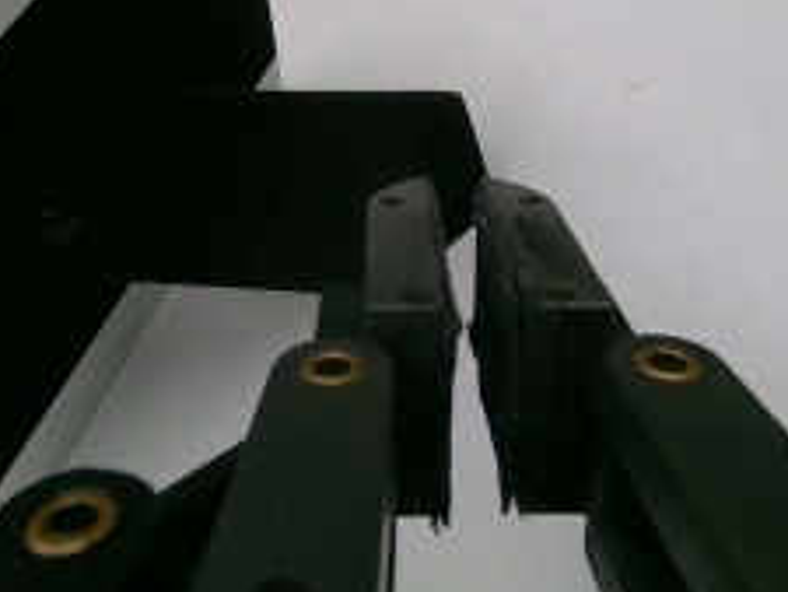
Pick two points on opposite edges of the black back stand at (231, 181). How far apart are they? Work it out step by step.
True size ≈ 4.4 cm
Opposite edges: (231, 92), (231, 285)
Apparent size = 285 - 92 = 193 px
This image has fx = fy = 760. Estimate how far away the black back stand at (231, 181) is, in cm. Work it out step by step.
Depth = focal length × true size / apparent size = 760 × 4.4 / 193 = 17.3 cm
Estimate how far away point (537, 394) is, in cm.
7.7
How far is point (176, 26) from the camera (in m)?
0.189
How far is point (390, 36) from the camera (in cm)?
29.2
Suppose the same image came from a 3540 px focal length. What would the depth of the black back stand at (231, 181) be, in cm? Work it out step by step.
Depth = focal length × true size / apparent size = 3540 × 4.4 / 193 = 80.7 cm
